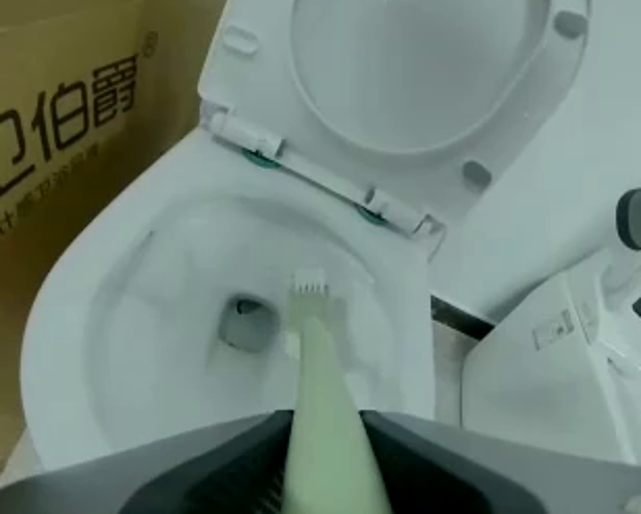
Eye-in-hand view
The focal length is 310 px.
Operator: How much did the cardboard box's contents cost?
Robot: The photo doesn't show the price, so I can't tell.
Operator: From this vantage point, how far off is the point at (506,431), in centimetres? Number only.
Robot: 60.1
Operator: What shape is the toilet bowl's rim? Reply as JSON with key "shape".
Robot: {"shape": "oval"}
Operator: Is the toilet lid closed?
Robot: No, it's open.
Operator: I need the actual distance from the point at (531,277) to the bowl at (130,325), not the on-screen one. Answer in centimetres. Number only.
Robot: 89.7
Operator: Tell me how far into the scene the point at (32,246) sits, measured from the camera. Answer in centimetres. Number only.
Robot: 27.7
Operator: Hey, which is nearer the camera, the bowl at (130,325) or the point at (531,277)?
Robot: bowl at (130,325)
